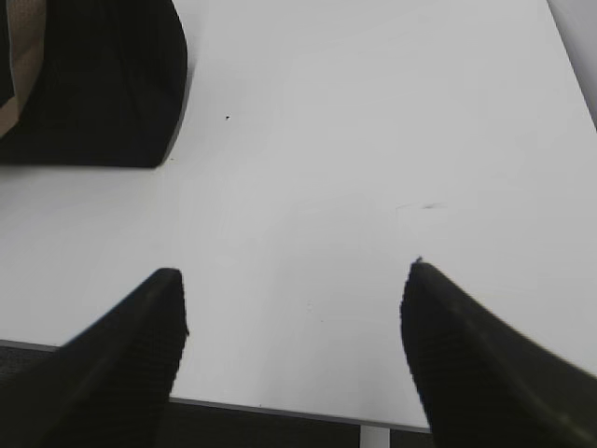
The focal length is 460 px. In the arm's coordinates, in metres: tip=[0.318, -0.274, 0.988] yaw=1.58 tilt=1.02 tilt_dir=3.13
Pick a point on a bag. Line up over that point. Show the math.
Bag: at (94, 84)
Where the gripper would land: (284, 433)
Gap right in the picture: about -0.149 m
Gap up in the picture: about 0.239 m
Picture right, in the arm's axes = (cos(yaw), sin(yaw)) = (cos(1.58), sin(1.58)) = (-0.009, 1.000)
Picture up, in the arm's axes = (-sin(yaw), cos(yaw)) = (-1.000, -0.009)
Move = gap right * picture right + gap up * picture up = -0.149 * (-0.009, 1.000) + 0.239 * (-1.000, -0.009) = (-0.238, -0.151) m
Goal = tip + move = (0.318, -0.274) + (-0.238, -0.151) = (0.080, -0.425) m
Distance to move = sqrt((-0.238)^2 + (-0.151)^2) = 0.282 m
Lined up already (within 0.02 m)? 0.282 >= 0.02, so no
